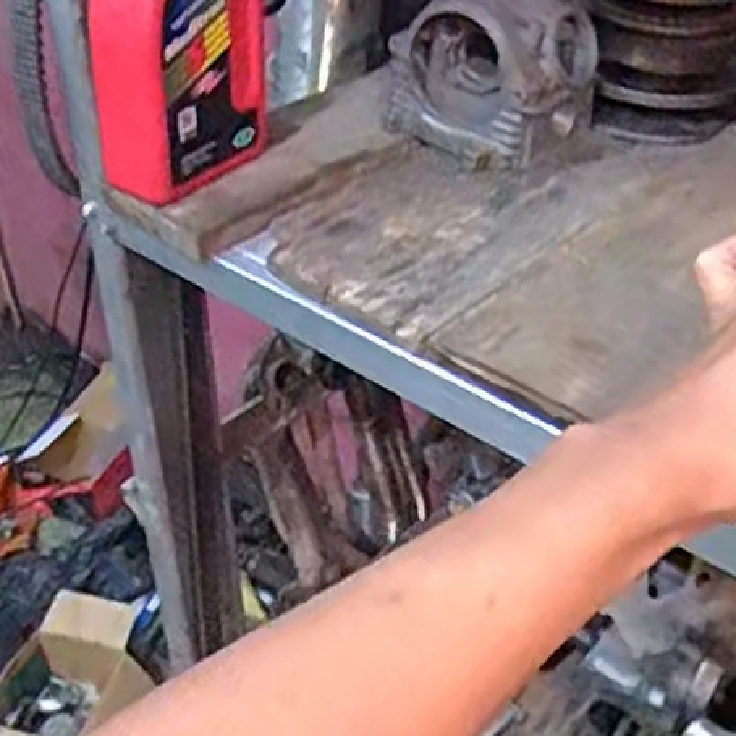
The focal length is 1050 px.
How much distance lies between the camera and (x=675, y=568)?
923 mm

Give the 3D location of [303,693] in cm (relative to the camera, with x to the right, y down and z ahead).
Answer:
(-1.9, 9.4, 30.8)

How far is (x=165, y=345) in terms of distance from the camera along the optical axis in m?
0.800

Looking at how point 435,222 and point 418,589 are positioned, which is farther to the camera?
point 435,222

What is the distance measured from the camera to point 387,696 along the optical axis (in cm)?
31.4

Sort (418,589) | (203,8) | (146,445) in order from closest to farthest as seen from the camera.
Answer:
(418,589), (203,8), (146,445)

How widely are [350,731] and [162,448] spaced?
1.874ft

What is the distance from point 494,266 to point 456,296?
4.1 cm

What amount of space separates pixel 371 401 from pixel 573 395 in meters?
0.672

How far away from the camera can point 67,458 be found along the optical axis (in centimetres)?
184.0

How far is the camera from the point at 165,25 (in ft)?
1.914

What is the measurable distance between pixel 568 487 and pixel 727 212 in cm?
36.9

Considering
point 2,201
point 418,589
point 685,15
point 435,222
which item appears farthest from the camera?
point 2,201

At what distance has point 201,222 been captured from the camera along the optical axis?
646 mm

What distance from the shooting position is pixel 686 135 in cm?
77.0

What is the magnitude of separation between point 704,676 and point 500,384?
0.397 m

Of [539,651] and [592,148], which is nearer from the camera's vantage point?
[539,651]

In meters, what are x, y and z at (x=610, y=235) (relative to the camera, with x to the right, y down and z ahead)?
(0.148, -0.081, 0.651)

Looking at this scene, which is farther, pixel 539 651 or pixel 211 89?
pixel 211 89

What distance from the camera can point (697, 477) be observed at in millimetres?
355

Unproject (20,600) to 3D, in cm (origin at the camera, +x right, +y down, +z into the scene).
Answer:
(-57.7, 38.7, 172.9)

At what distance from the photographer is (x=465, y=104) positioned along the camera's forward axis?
0.733m

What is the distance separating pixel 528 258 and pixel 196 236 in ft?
0.666
